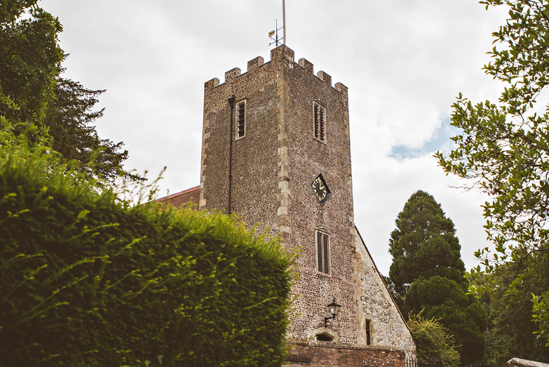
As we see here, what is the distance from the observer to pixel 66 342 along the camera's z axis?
453 centimetres

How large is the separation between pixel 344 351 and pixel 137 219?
759cm

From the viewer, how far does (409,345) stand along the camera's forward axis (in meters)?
22.8

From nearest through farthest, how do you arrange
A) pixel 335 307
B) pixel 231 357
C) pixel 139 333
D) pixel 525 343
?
pixel 139 333, pixel 231 357, pixel 335 307, pixel 525 343

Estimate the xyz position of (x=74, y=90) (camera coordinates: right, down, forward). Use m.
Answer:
(-9.75, -4.52, 23.45)

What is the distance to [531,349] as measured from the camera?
29.2 metres

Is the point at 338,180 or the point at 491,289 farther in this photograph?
the point at 338,180

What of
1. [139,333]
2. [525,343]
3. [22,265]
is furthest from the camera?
[525,343]

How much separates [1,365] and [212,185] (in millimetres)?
16952

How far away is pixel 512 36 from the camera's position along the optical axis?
304 inches

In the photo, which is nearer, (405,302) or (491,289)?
(491,289)

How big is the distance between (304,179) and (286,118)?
2.58 metres

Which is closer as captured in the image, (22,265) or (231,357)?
(22,265)

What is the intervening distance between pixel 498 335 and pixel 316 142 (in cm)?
2394

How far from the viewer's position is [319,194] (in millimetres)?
19773

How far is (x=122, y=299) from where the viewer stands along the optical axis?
5.09 metres

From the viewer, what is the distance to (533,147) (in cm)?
726

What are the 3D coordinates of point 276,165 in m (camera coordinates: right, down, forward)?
(0.08, -0.71, 18.81)

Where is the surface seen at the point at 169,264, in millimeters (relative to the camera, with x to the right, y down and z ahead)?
(-1231, 952, 5639)

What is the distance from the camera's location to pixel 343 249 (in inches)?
793

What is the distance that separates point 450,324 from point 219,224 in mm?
29285

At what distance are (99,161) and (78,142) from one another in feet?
3.91

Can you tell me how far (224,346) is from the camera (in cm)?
605
